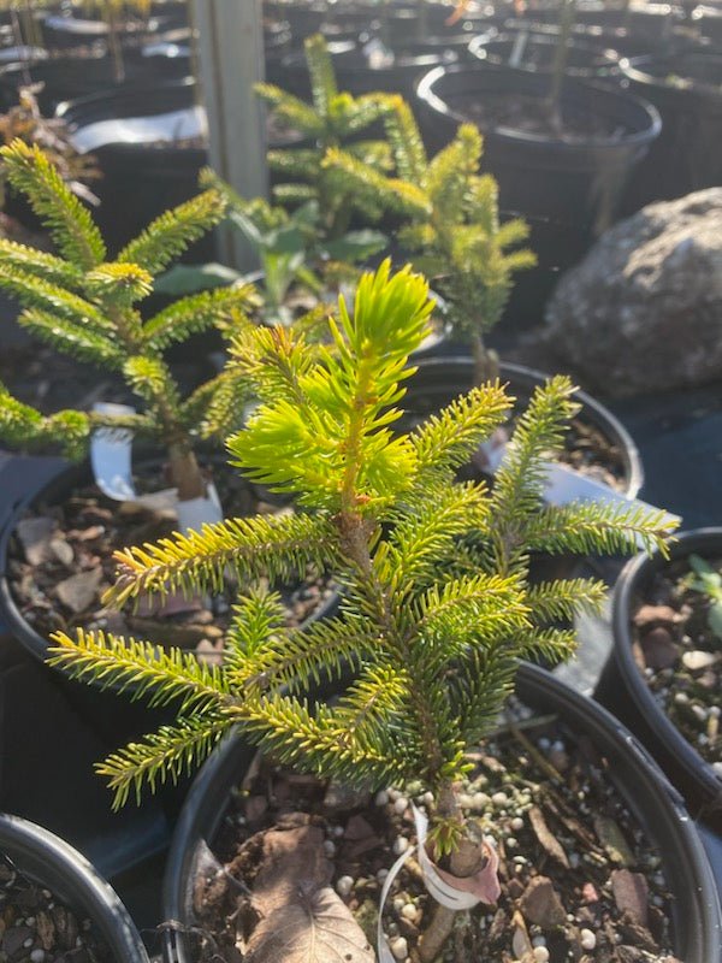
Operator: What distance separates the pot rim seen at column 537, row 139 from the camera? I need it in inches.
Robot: About 40.9 inches
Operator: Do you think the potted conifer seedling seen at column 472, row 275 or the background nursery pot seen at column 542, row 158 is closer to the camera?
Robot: The potted conifer seedling
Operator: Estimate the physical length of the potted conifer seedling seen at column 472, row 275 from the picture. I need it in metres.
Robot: About 0.293 metres
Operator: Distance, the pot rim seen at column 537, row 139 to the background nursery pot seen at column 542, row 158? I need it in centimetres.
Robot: About 2.2 centimetres
